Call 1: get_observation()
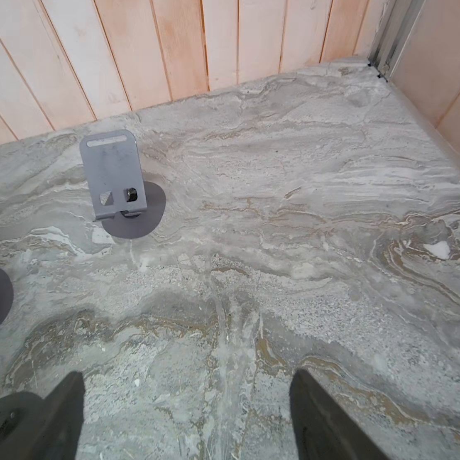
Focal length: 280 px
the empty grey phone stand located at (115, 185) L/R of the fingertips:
left
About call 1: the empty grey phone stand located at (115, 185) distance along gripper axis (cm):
22.2
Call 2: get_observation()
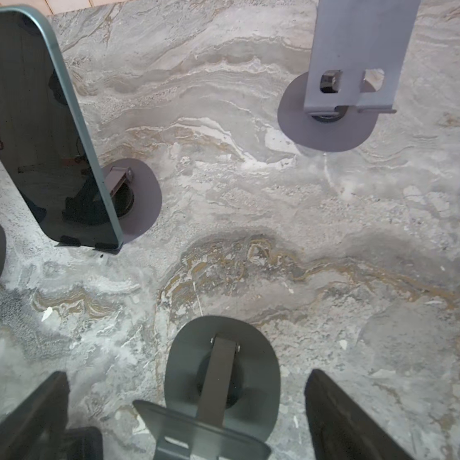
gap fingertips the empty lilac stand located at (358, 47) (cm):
21.8
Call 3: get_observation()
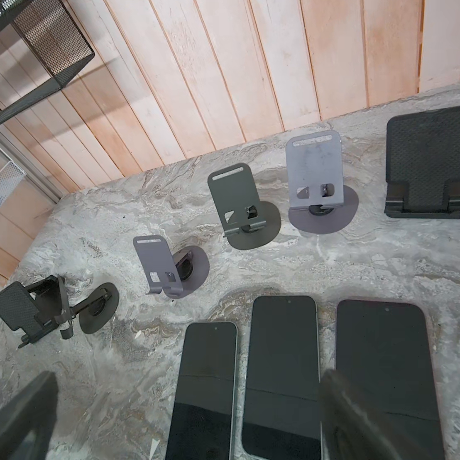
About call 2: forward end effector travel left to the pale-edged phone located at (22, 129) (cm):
10.7
